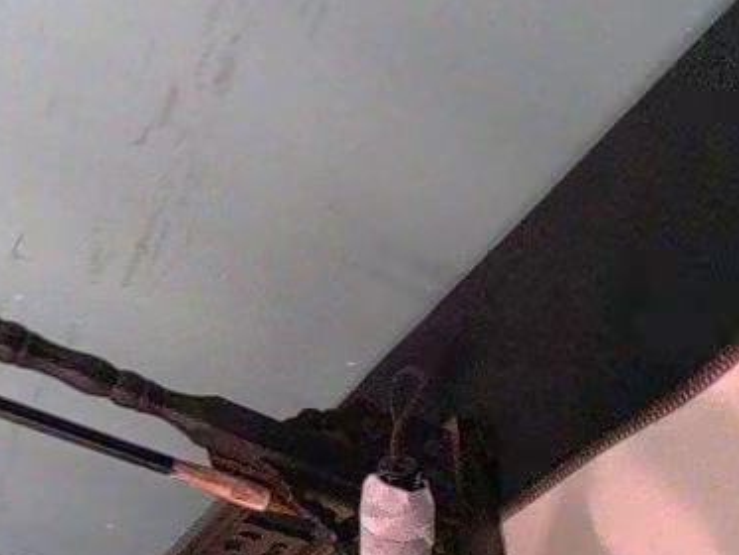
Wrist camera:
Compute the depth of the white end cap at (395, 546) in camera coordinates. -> 5.7 inches
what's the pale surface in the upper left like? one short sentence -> It's a plain light grey surface with some dark scuff marks.
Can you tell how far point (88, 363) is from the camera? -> 10.0 inches
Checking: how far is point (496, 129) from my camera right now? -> 15.0 inches
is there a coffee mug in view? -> No, no mug.
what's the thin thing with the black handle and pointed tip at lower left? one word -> Paintbrush
